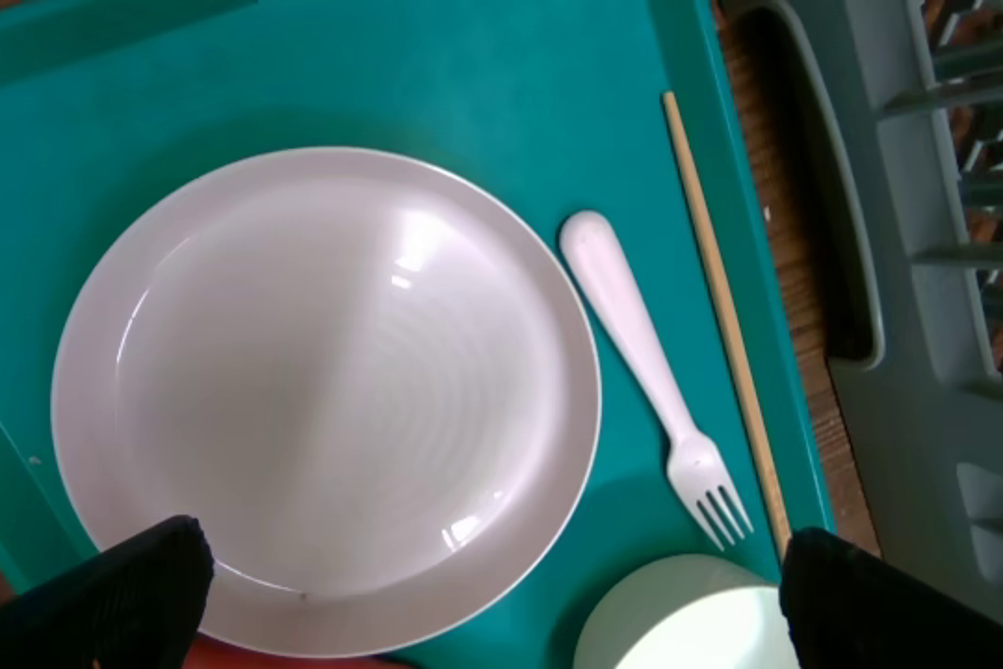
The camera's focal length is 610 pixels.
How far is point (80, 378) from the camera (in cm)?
19.7
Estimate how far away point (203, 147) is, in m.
0.204
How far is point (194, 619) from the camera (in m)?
0.092
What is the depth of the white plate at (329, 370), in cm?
21.5
